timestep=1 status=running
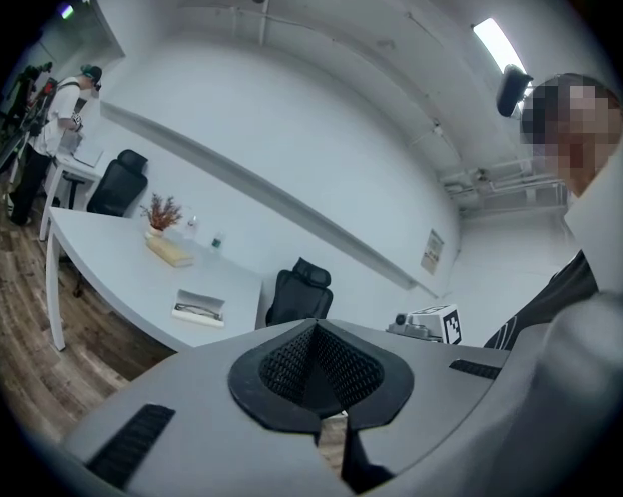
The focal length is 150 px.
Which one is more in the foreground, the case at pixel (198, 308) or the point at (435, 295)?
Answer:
The case at pixel (198, 308)
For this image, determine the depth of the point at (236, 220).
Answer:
1.19 m
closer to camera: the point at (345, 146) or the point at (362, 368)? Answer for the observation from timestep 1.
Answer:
The point at (362, 368)
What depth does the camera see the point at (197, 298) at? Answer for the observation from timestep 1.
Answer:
0.42 m
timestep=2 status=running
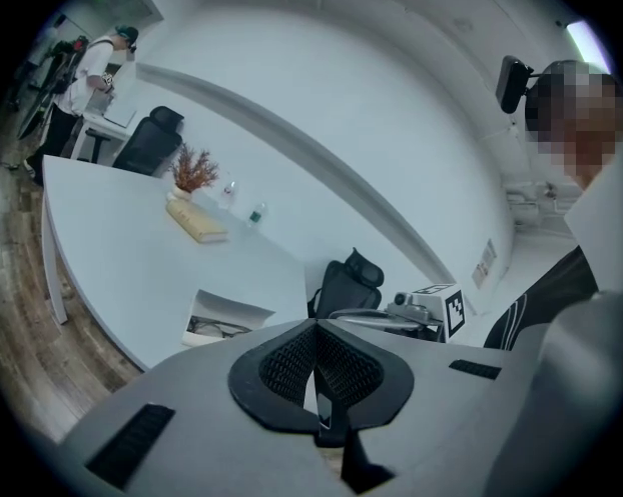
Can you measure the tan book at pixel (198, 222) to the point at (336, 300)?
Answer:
0.79 m
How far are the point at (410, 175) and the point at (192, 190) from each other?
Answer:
1.33 m
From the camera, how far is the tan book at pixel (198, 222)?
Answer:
0.45 m
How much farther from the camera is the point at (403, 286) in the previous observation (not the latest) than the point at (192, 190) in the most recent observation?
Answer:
1.27 m
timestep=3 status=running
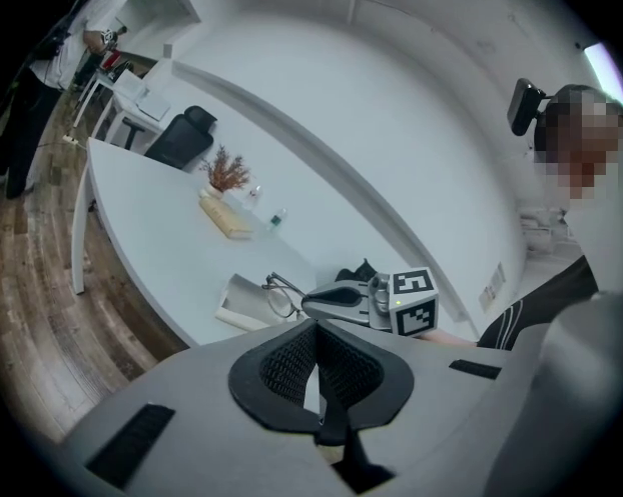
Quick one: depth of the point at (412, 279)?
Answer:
0.18 m
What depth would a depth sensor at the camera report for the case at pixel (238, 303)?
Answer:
0.29 m
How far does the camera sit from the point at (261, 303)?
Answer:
0.34 m
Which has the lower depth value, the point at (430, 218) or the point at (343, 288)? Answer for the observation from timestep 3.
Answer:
The point at (343, 288)
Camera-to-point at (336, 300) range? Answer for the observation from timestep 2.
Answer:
0.87 m
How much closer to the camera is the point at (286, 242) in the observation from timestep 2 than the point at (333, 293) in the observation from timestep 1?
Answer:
0.40 m
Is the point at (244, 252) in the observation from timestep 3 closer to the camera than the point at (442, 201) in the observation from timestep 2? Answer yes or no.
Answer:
Yes
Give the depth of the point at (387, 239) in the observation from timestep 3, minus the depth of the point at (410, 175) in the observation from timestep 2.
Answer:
0.22 m
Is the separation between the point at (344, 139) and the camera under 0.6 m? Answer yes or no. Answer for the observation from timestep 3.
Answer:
No
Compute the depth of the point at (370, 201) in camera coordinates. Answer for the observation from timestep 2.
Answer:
1.08 m
